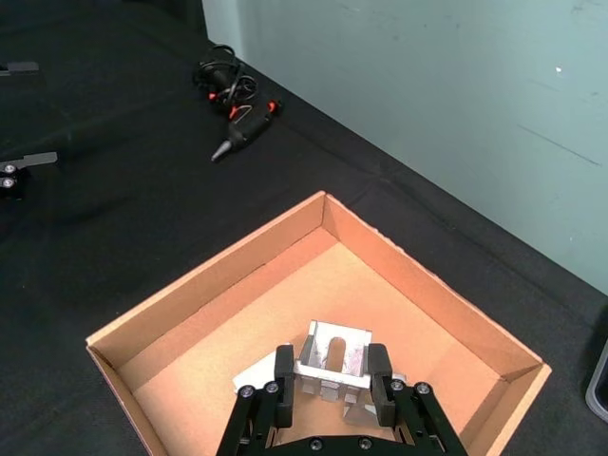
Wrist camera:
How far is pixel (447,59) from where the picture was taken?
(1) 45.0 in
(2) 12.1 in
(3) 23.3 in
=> (3)
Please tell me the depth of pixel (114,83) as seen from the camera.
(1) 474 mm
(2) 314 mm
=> (1)
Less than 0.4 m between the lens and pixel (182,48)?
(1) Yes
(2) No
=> (2)
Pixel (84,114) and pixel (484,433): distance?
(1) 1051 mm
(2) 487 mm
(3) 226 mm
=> (2)
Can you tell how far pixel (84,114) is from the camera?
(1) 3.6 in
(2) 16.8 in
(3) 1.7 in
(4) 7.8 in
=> (2)
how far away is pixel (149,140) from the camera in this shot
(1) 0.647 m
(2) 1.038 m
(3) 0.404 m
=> (3)
